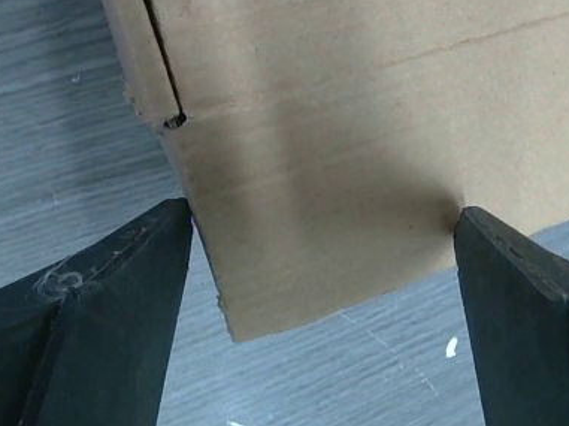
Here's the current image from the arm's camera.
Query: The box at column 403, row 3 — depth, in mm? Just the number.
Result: 130
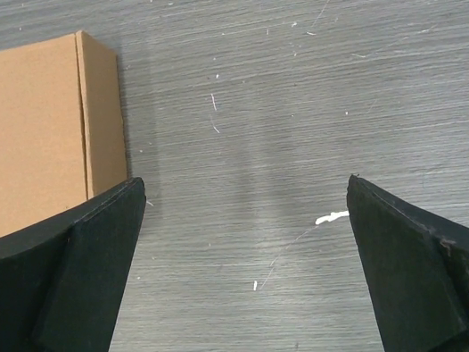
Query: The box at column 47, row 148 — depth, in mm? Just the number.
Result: 287
